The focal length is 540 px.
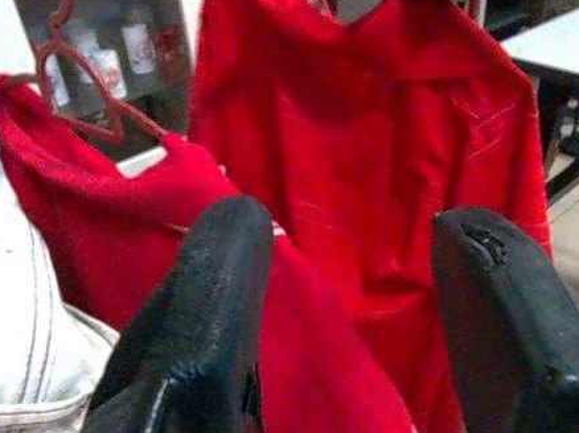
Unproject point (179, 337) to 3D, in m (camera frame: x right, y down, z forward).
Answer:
(-0.013, 0.014, 0.064)

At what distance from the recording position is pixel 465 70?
0.365m

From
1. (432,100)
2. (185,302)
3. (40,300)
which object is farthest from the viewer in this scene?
(432,100)

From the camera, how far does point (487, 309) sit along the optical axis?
0.233 feet

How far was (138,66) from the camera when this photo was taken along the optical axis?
34.79 inches

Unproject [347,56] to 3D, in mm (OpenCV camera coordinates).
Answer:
(42, -116, 382)

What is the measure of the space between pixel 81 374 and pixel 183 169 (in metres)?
0.108

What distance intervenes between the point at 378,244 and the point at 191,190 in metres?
0.213

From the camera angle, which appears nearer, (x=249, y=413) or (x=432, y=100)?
(x=249, y=413)

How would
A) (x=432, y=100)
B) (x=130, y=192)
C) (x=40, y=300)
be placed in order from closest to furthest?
(x=40, y=300) → (x=130, y=192) → (x=432, y=100)

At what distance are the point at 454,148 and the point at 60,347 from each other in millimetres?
294

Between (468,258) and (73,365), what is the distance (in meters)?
0.177

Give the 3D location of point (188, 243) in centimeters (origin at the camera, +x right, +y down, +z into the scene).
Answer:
(-1.5, 0.4, 8.0)

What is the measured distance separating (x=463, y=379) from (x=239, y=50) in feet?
1.208

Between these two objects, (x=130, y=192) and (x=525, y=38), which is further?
(x=525, y=38)

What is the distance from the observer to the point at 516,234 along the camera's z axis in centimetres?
8.0

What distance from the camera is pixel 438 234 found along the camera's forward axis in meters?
0.093

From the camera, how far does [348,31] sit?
374 millimetres

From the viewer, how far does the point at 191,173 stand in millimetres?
272

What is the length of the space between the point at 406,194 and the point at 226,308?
0.366 metres

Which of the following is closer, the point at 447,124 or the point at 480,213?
the point at 480,213

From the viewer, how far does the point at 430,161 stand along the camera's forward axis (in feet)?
1.308

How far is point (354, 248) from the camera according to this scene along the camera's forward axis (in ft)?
1.472
